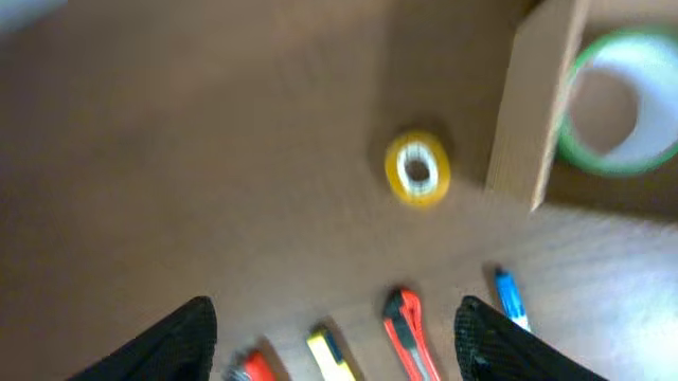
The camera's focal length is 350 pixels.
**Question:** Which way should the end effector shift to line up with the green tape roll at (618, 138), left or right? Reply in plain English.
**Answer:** My answer: right.

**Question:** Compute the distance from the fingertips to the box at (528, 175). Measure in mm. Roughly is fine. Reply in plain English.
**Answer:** approx 165 mm

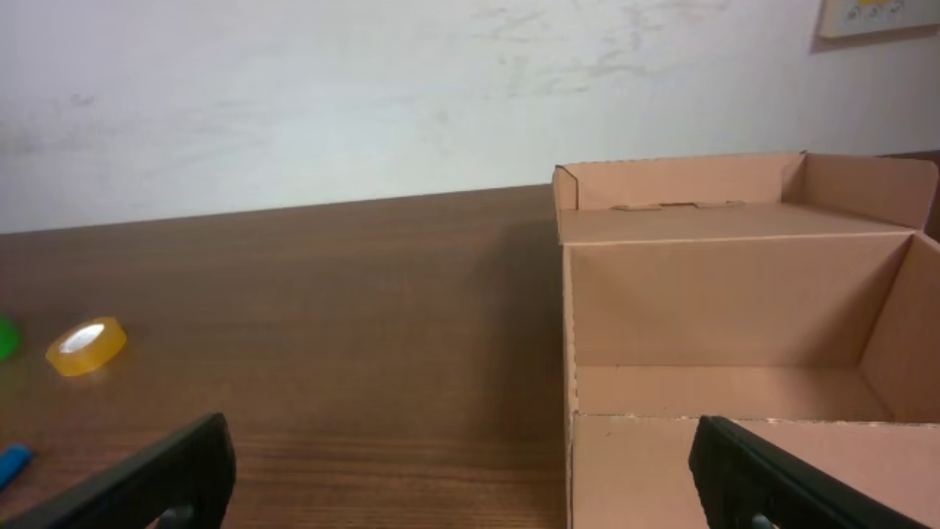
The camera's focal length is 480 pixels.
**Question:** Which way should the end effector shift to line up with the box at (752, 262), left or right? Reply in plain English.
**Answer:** My answer: right.

